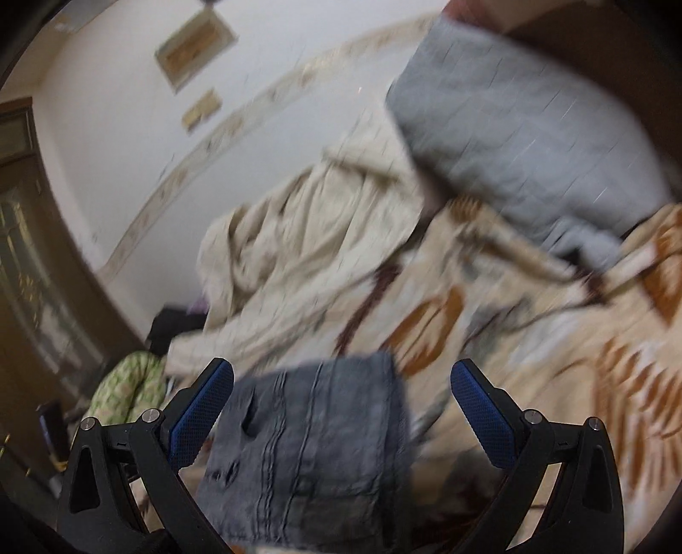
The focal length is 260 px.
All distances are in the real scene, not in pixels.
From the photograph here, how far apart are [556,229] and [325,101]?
0.78m

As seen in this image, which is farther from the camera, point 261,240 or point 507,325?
point 261,240

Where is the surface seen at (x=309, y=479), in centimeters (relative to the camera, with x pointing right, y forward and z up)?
(-2.3, 15.8, -15.0)

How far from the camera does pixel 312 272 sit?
566mm

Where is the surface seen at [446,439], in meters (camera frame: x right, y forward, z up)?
(0.085, 0.168, -0.123)

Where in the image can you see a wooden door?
(26, 239)

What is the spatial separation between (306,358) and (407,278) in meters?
0.21

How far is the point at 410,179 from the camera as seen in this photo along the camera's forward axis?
0.45 metres

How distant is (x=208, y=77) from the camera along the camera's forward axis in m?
0.64

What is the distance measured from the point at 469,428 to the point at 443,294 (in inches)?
7.86

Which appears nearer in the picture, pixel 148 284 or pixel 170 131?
pixel 170 131

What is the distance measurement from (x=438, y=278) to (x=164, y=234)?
1090 millimetres

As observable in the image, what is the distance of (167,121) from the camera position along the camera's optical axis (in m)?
0.71

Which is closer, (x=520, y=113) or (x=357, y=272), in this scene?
(x=520, y=113)

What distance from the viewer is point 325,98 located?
2.286 feet

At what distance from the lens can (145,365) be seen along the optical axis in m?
0.54

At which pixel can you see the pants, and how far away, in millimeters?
(311,443), 185 millimeters

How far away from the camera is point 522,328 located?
0.21 metres

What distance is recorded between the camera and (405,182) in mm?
458
